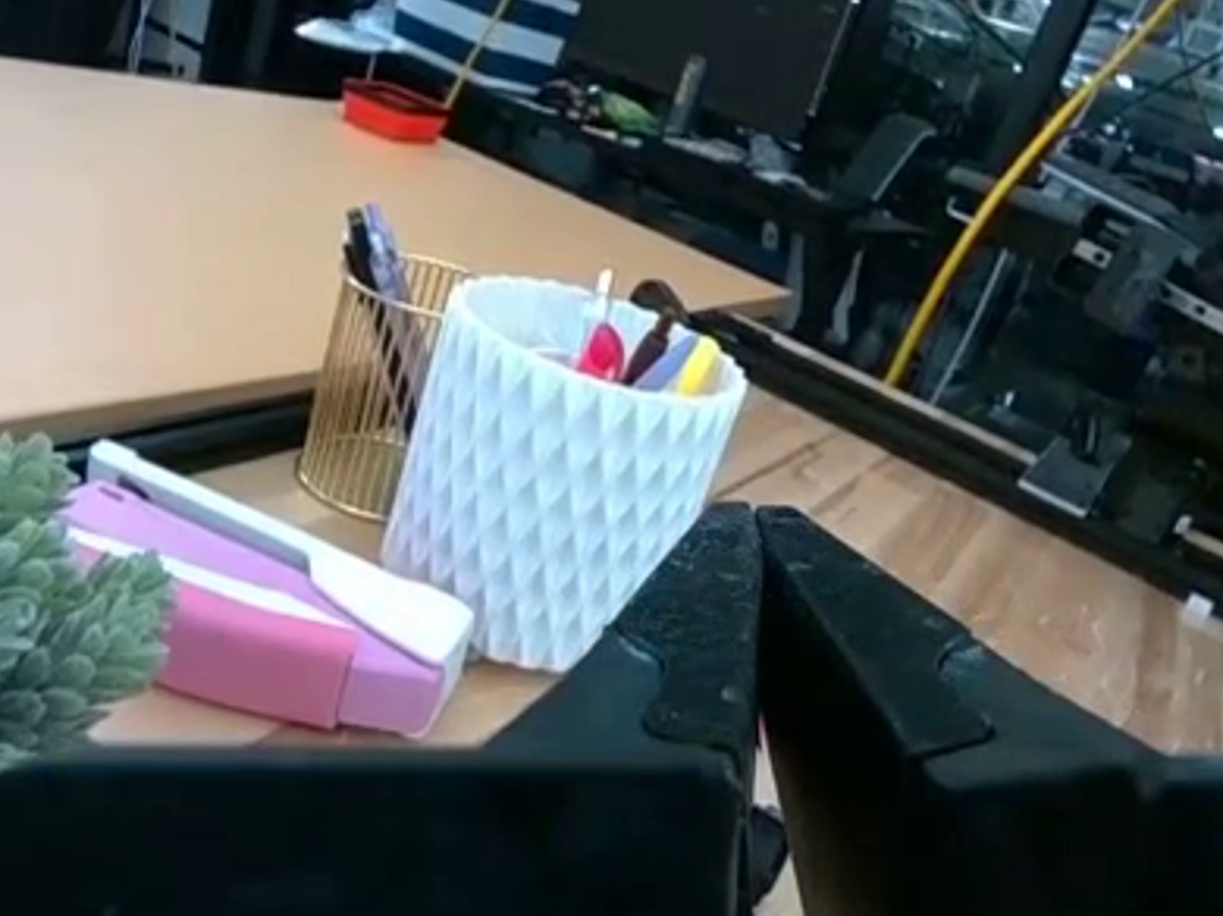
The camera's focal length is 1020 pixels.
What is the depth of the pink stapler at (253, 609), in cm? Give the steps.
True size ~ 6.4 cm
Edge pixels: (212, 700), (290, 529)
Apparent size = sqrt((290 - 212)**2 + (700 - 529)**2) = 188 px
Distance from the camera = focal length * true size / apparent size = 1020 * 6.4 / 188 = 34.7 cm
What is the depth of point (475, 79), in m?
2.550
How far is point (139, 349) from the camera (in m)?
0.541
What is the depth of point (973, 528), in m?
0.679
